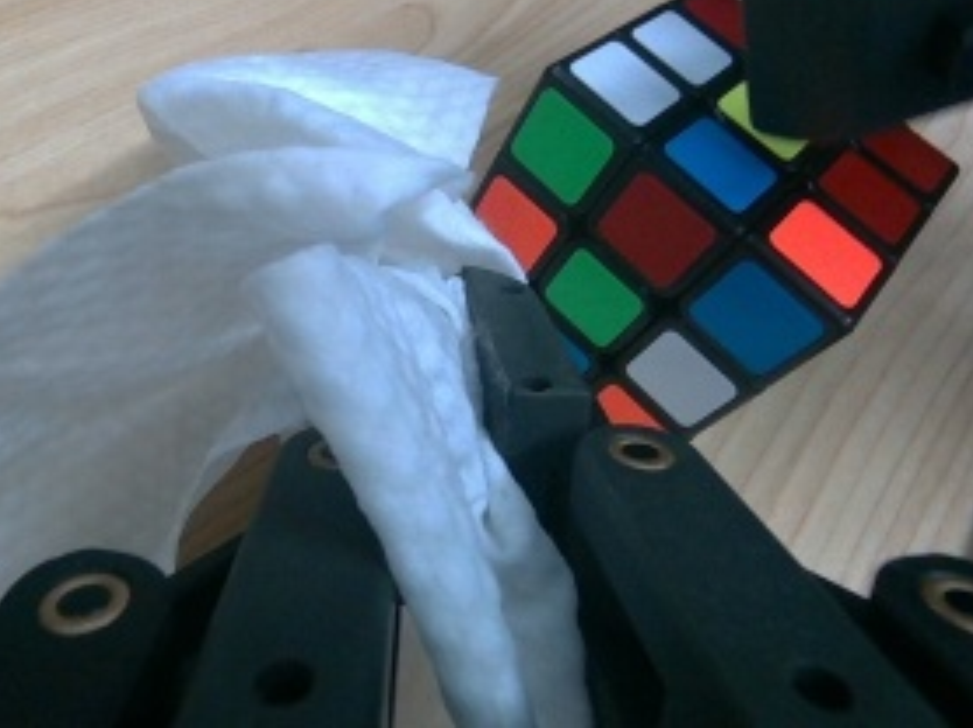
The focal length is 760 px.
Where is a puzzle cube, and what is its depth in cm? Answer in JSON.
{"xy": [701, 239], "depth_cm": 11.6}
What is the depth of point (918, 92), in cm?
9.2
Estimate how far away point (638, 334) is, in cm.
11.8
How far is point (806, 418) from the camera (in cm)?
16.5
